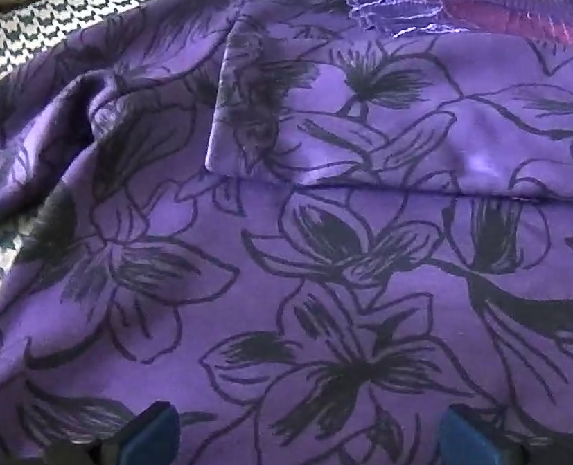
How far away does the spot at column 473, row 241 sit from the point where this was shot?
Around 0.202 m

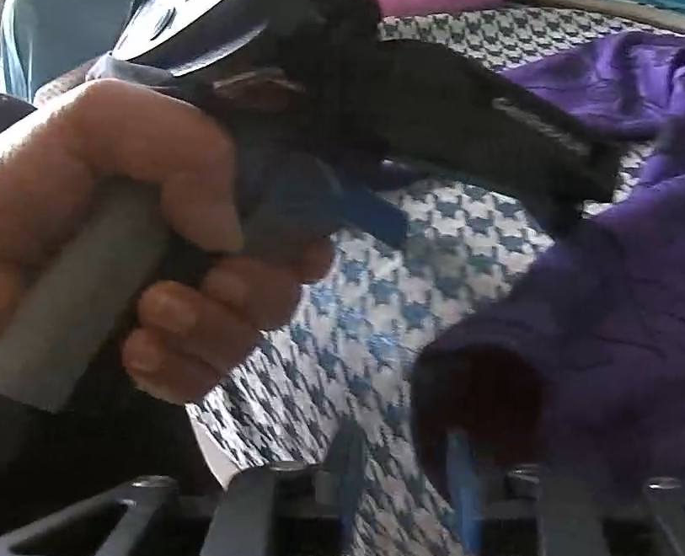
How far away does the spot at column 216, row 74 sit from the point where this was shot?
Around 0.162 m

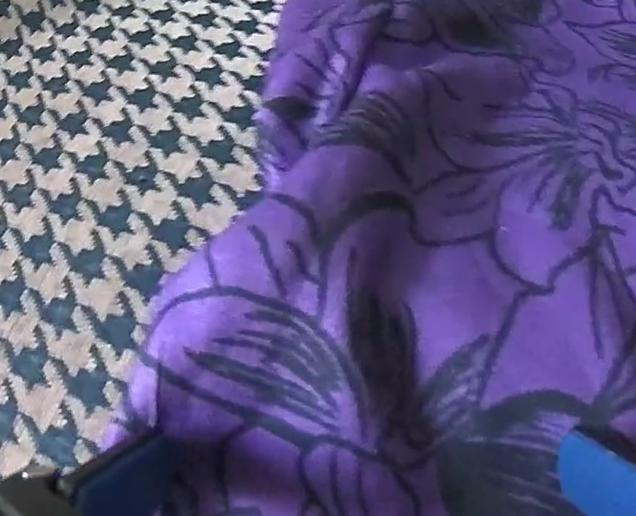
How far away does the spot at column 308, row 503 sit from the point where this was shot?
Around 0.150 m

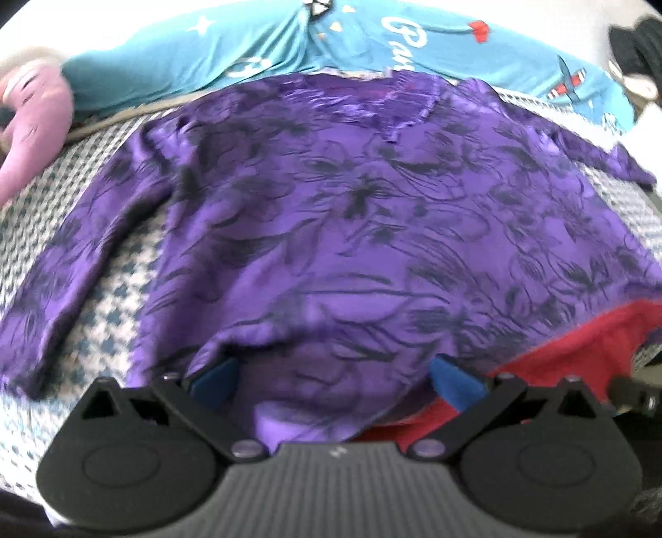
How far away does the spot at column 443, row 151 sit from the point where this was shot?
Around 0.301 m

